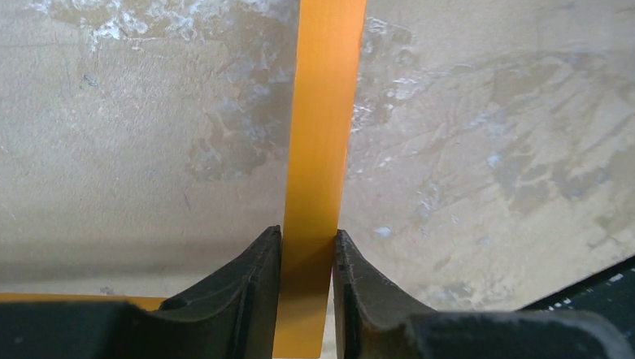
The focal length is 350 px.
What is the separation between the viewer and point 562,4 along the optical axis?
17.4 centimetres

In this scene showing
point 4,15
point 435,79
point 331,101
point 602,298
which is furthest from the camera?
point 602,298

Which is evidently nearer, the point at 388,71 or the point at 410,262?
the point at 388,71

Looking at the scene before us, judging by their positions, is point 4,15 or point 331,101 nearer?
point 331,101

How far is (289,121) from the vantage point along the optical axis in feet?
0.56

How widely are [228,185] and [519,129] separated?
165 mm

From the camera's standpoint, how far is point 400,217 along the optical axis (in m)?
0.20

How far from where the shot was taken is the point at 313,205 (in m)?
0.12

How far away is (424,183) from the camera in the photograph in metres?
0.20

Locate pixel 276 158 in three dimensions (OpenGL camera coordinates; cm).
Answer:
(-2.0, 1.0, -17.6)

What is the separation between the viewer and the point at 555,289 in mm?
248

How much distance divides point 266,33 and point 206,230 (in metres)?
0.10

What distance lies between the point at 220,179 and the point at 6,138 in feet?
0.30

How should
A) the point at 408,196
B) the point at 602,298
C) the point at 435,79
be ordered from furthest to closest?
the point at 602,298 → the point at 408,196 → the point at 435,79

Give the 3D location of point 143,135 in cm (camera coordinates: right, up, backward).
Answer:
(-8.0, 2.0, -16.1)

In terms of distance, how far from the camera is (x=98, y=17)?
0.14 meters

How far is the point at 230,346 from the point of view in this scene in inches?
2.55

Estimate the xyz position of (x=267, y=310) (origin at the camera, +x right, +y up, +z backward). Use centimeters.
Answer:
(-1.5, -4.0, -10.6)

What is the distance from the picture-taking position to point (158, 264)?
7.24 inches

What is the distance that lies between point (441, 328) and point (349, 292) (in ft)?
0.17

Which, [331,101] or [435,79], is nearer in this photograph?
[331,101]

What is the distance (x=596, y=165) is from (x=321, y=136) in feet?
0.66

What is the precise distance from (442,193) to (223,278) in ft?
0.49
